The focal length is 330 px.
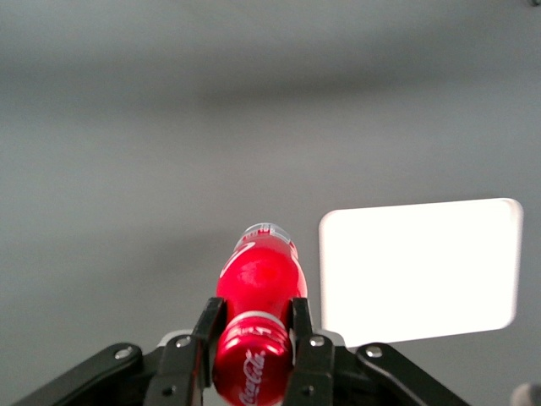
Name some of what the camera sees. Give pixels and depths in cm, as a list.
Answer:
- tray (418,270): 61.1 cm
- red cap (251,363): 11.5 cm
- bottle (258,278): 15.7 cm

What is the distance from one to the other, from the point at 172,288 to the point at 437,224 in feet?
1.62

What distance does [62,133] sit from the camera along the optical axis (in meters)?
0.51

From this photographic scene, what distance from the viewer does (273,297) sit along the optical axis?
0.482 ft

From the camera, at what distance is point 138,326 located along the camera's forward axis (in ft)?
1.87

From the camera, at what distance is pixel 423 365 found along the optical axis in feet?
2.12

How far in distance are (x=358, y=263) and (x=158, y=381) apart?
546mm

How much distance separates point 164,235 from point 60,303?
213mm

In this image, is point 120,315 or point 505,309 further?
point 505,309

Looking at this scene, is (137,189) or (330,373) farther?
(137,189)

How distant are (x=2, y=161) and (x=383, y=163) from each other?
0.62m

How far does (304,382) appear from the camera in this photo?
8.1 cm

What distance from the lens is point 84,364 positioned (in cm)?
9.9

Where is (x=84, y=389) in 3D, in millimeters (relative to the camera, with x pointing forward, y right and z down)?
(89, -52, 52)

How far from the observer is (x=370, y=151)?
1.863ft

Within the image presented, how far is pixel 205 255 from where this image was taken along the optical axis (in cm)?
56.5

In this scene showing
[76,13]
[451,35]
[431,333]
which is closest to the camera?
[76,13]

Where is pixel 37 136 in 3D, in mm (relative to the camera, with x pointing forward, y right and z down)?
(508, -373, -105)
